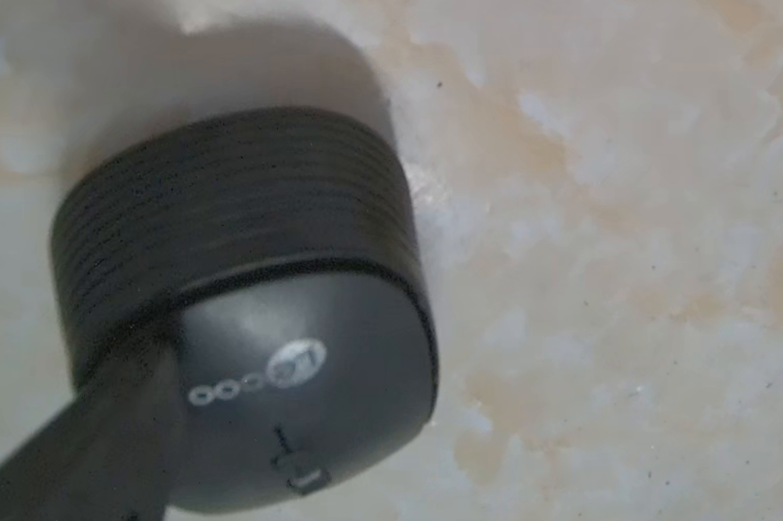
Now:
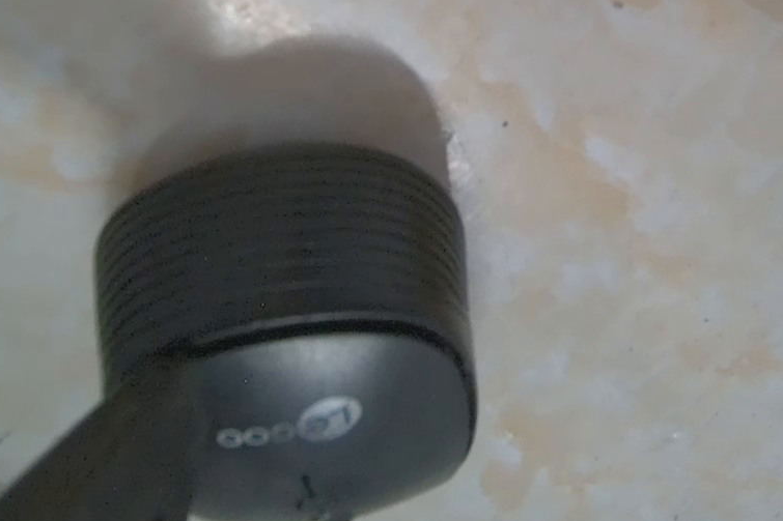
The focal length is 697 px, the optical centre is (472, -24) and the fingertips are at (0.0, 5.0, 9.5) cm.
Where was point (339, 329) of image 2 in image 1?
[297, 270]
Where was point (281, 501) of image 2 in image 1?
[258, 467]
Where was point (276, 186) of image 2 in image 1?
[222, 155]
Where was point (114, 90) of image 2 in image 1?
[57, 78]
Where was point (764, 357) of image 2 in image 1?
[713, 300]
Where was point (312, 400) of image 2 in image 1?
[278, 345]
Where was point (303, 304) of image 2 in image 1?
[260, 250]
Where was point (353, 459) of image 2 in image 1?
[323, 404]
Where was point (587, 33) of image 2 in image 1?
out of view
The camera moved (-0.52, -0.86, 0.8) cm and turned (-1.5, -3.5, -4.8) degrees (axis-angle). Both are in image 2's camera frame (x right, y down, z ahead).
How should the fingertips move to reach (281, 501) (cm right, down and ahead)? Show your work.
Same point in image 1: (258, 467)
Lens distortion: small
Without the rotation = (258, 467) rotated by (1.5, 3.5, 4.8) degrees = (269, 415)
Parallax in y = 415 - 501 = -86 px
Pixels from centre = 415 - (-24) = 439 px
Depth = (focal length * move down - pixels from centre * move ahead) / parallax = (697 * (-0.86) - 439 * 0.8) / (-86) = (-599.42 - 351.2) / (-86) = -950.62 / (-86) = 11.1 cm
Right of the camera ~ -3.0 cm
Down from the camera ~ 7.9 cm
From the fingertips = (right, down, depth) - fingertips = (-3.0, 7.9, 11.1) - (0.0, 5.0, 9.5) = (-3.0, 2.9, 1.6) cm
Would the fingertips close on that exact spot? no
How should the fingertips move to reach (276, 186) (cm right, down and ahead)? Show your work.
Same point in image 1: (222, 155)
Lens distortion: small
Without the rotation = (222, 155) rotated by (1.5, 3.5, 4.8) degrees = (257, 113)
Parallax in y = 113 - 186 = -73 px
Pixels from centre = 113 - (-24) = 137 px
Depth = (focal length * move down - pixels from centre * move ahead) / parallax = (697 * (-0.86) - 137 * 0.8) / (-73) = (-599.42 - 109.6) / (-73) = -709.02 / (-73) = 9.7 cm
Right of the camera ~ -2.7 cm
Down from the camera ~ 2.7 cm
From the fingertips = (right, down, depth) - fingertips = (-2.7, 2.7, 9.7) - (0.0, 5.0, 9.5) = (-2.7, -2.3, 0.2) cm
Would the fingertips close on that exact spot? no
